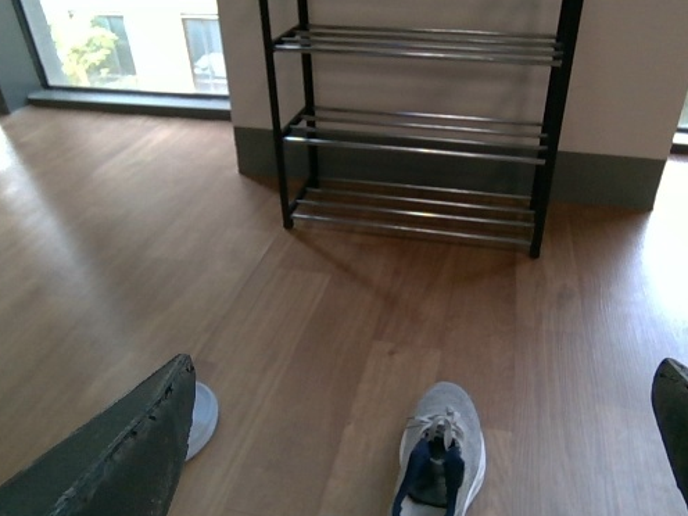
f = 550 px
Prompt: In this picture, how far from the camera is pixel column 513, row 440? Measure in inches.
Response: Maybe 26.5 inches.

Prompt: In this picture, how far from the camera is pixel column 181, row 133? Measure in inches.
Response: Maybe 61.9 inches.

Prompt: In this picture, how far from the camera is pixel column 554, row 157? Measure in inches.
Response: Maybe 36.9 inches.

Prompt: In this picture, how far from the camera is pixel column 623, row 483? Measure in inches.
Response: Maybe 24.3 inches.

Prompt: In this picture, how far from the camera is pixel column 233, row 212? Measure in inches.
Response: Maybe 46.4 inches.

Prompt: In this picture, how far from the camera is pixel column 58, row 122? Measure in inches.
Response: Maybe 65.3 inches.

